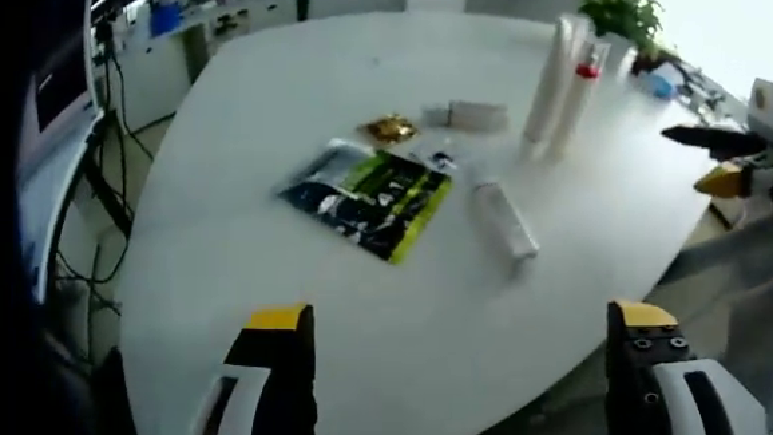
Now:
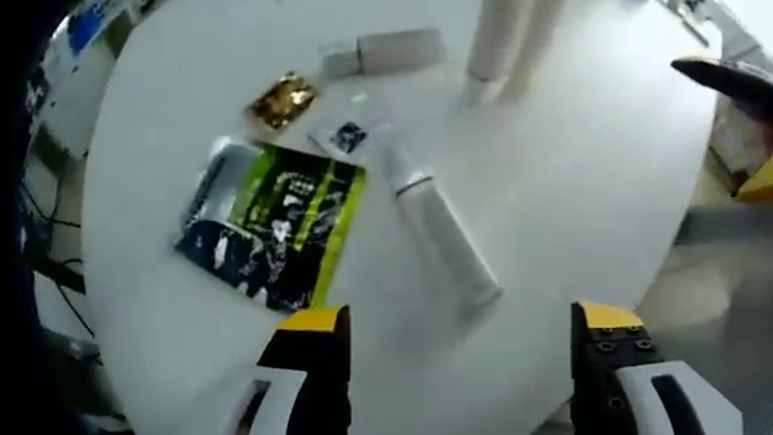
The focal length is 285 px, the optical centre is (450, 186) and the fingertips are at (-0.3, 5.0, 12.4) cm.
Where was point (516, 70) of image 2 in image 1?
[555, 139]
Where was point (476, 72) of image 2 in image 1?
[528, 135]
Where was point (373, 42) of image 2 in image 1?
[461, 107]
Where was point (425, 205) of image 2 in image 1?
[493, 197]
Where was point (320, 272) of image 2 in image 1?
[407, 231]
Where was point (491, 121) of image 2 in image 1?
[537, 169]
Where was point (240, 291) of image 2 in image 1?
[337, 231]
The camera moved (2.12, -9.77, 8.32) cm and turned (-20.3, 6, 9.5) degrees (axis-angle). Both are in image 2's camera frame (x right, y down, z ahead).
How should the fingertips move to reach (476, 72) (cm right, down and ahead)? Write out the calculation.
Match in image 1: (528, 135)
Lens distortion: small
Corrected for the turn = (528, 135) rotated by (20.3, -6, -9.5) degrees = (486, 10)
Shift in y = 10 - 72 = -62 px
Pixels from centre = 10 - 186 = -176 px
Depth = (focal length × move down - pixels from centre × move ahead) / shift = (285 × (-9.77) - (-176) × 8.32) / (-62) = (-2784.45 - (-1464.32)) / (-62) = -1320.13 / (-62) = 21.3 cm
Right of the camera ≈ 2.1 cm
Down from the camera ≈ -9.0 cm
From the fingertips = (right, down, depth) - fingertips = (2.1, -9.0, 21.3) - (-0.3, 5.0, 12.4) = (2.4, -14.0, 8.9) cm
If I closed now, would that point be between the fingertips? no
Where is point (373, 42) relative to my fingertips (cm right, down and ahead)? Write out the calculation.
Match in image 1: (461, 107)
Lens distortion: too large to triangulate
Depth by eye ≈ 22.9 cm
Right of the camera ≈ -7.0 cm
Down from the camera ≈ -13.1 cm
From the fingertips = (right, down, depth) - fingertips = (-7.0, -13.1, 22.9) - (-0.3, 5.0, 12.4) = (-6.7, -18.1, 10.5) cm
If I closed now, would that point be between the fingertips? no
